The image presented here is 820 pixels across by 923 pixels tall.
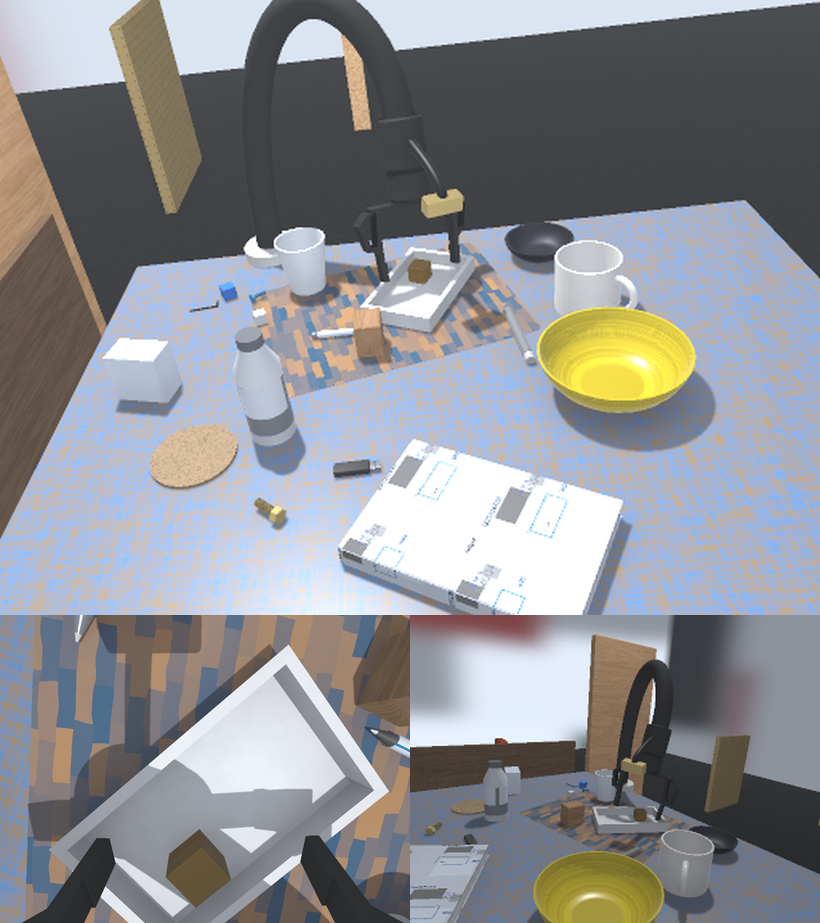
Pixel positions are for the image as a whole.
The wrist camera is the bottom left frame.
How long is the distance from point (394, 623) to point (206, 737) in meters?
0.14

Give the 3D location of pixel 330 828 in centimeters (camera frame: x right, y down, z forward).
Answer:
(7.7, 3.6, 13.8)

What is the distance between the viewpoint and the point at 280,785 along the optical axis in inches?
6.01

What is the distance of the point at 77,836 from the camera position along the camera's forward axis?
12.7 centimetres

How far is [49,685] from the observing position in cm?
13.5

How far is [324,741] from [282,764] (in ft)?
0.10

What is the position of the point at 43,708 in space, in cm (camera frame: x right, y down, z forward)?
(-9.8, -3.7, 13.7)

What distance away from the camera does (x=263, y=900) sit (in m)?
0.17

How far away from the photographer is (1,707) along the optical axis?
135mm

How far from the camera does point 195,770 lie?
0.481 feet

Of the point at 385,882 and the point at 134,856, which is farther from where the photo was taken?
the point at 385,882

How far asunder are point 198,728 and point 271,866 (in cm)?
9.8

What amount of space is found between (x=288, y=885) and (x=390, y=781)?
10.5cm

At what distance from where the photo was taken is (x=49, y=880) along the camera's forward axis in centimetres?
15.4

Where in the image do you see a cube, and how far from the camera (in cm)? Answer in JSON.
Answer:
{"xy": [197, 868], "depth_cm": 12.8}

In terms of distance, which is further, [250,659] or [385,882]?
[385,882]

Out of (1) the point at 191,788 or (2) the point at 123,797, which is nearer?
(2) the point at 123,797

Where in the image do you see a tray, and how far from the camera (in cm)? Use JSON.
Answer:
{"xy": [233, 797], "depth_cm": 15.2}

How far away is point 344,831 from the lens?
16.5cm
